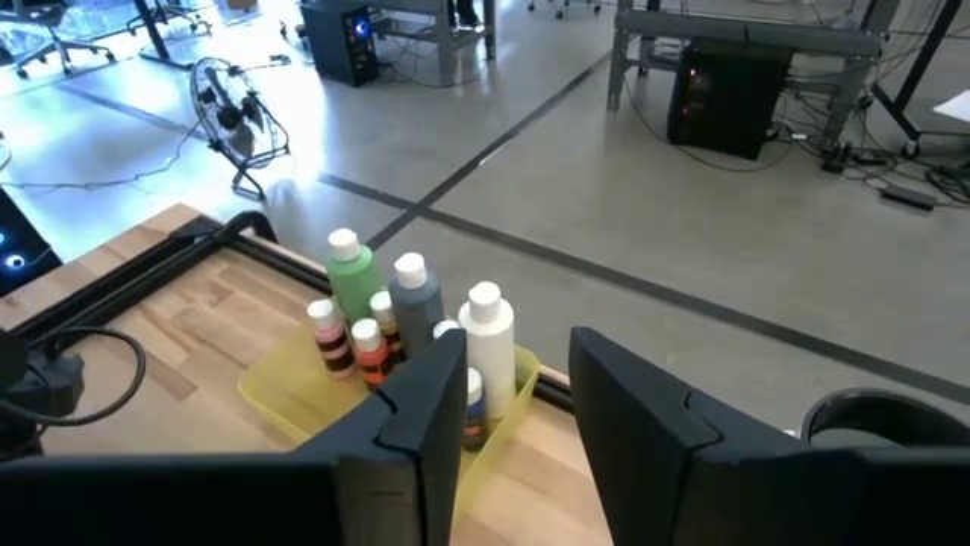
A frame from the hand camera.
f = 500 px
gripper lateral delta to the white cap at (409, 266) ... 0.078 m left
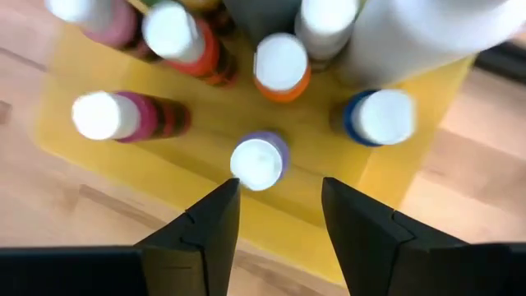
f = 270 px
gripper lateral delta to the translucent yellow rectangular tray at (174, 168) ... 0.092 m left
